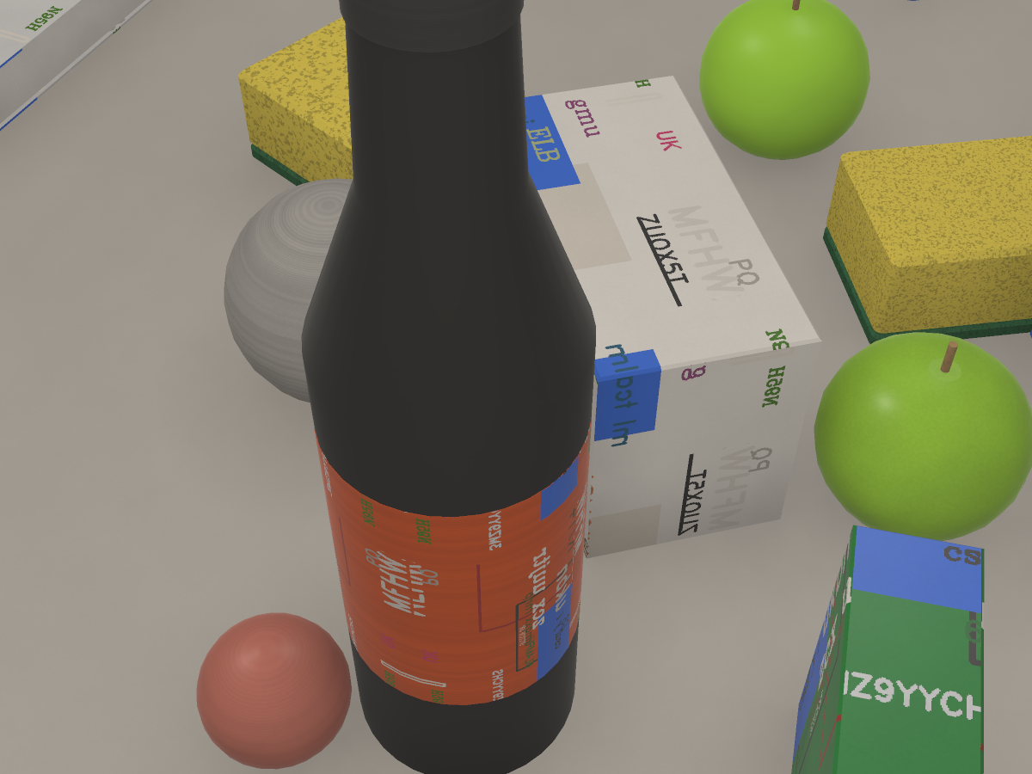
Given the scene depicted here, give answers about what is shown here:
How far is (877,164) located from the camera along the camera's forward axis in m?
0.469

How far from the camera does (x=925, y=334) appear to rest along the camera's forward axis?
394 mm

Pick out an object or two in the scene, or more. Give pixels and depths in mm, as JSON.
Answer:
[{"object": "box", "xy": [672, 317], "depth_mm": 362}]

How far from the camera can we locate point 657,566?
404 mm

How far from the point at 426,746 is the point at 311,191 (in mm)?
169

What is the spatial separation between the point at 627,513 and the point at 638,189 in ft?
0.312

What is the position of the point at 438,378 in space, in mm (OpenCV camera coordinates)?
(-14, -2, 249)

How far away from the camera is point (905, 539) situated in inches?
12.11

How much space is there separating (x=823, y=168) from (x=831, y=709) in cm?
29.1

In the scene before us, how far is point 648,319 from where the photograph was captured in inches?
14.24

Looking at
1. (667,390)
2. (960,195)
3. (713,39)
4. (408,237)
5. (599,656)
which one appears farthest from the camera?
(713,39)

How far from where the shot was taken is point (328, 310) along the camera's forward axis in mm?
257

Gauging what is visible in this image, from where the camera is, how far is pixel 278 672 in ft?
1.100

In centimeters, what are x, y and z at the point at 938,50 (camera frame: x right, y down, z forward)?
(18.3, -14.6, 58.7)

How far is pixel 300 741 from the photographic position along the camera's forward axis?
33.8 centimetres

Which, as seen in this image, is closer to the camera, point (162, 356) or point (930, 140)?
point (162, 356)

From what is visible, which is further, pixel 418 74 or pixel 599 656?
pixel 599 656

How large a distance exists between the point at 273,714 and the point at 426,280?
14.3cm
